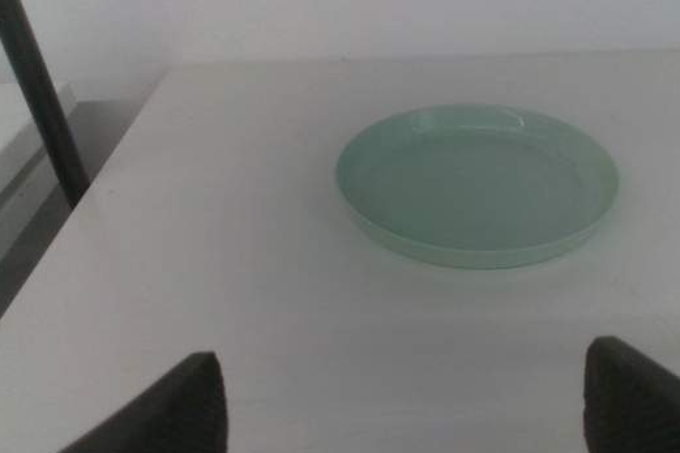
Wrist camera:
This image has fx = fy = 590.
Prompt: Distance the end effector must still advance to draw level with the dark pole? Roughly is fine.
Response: Measured along the approach axis, the fingertips are short of the dark pole by 296mm.

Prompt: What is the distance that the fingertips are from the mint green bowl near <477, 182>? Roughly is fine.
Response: Right now, the mint green bowl is 309mm from the gripper tips.

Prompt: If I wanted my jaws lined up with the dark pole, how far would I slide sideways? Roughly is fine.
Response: In the left-right direction, the dark pole is displaced from the claw by 228mm left.

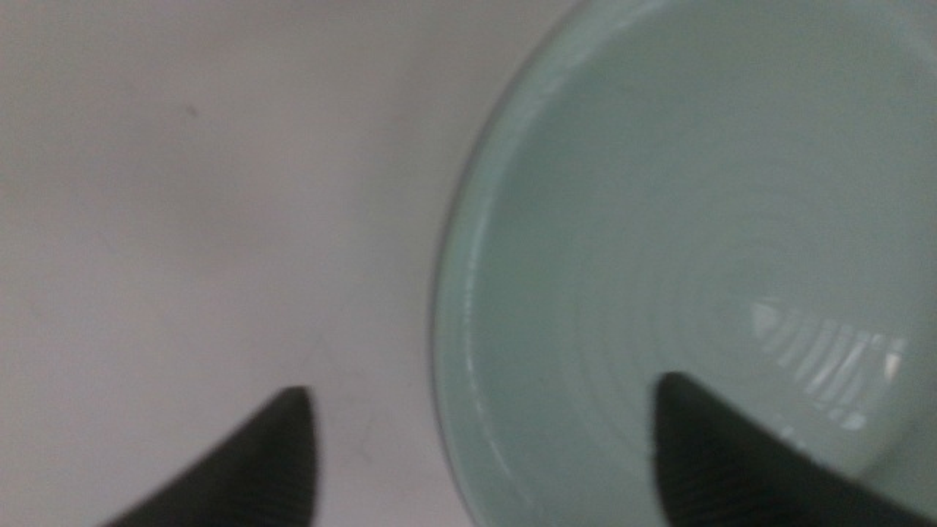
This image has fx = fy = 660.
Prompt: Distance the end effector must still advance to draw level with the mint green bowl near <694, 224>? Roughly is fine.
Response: Measured along the approach axis, the fingertips are short of the mint green bowl by 75mm.

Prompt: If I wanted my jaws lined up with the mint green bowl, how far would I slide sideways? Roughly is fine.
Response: In the left-right direction, the mint green bowl is displaced from the claw by 59mm right.

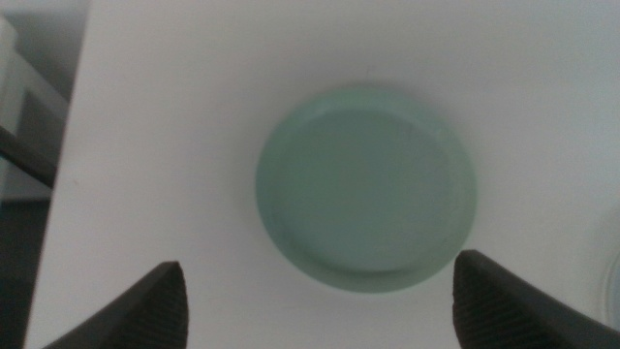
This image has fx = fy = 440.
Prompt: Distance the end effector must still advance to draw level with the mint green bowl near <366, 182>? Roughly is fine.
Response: Measured along the approach axis, the fingertips are short of the mint green bowl by 253mm.

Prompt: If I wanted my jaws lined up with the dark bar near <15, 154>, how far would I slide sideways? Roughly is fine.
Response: In the left-right direction, the dark bar near <15, 154> is displaced from the claw by 230mm left.

